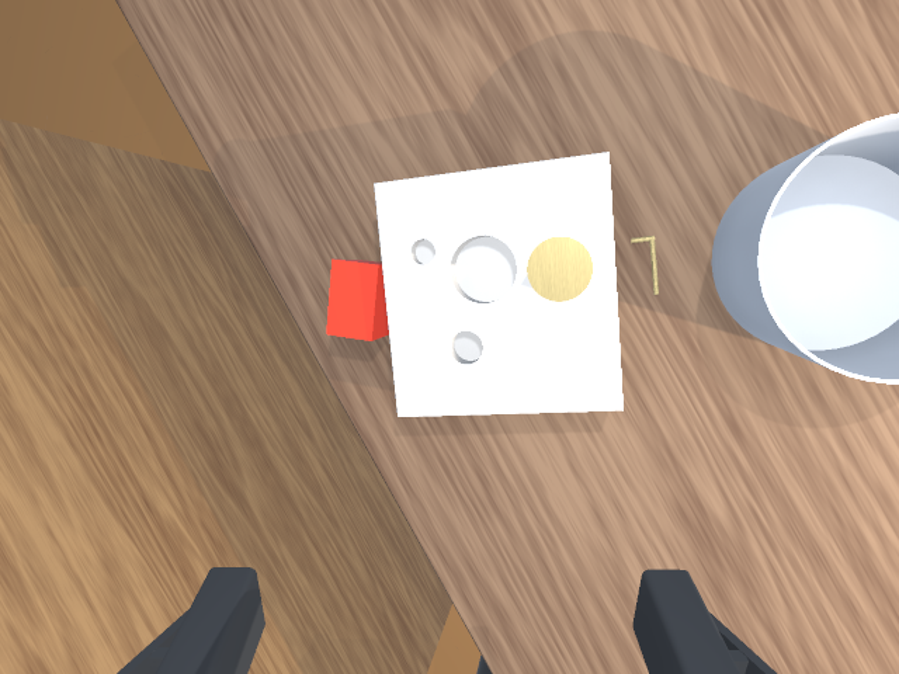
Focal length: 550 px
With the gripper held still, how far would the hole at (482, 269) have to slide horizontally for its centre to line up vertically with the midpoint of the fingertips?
approx. 6.5cm
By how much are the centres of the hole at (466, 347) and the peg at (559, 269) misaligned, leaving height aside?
approx. 7.4cm
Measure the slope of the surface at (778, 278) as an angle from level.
approx. 0°
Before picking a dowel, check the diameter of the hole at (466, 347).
approx. 2.1cm
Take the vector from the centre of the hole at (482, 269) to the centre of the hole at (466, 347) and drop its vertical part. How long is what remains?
approx. 4.9cm
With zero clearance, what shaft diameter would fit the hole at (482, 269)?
approx. 4.1cm
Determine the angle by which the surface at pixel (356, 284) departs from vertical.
approx. 90°
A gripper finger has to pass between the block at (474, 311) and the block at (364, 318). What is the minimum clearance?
approx. 0.5cm
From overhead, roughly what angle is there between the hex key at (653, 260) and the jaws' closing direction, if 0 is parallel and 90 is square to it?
approx. 83°
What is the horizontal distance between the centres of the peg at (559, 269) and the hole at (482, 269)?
approx. 4.6cm
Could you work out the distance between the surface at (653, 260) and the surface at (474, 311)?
approx. 12.6cm
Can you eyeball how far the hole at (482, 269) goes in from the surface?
approx. 1.5cm
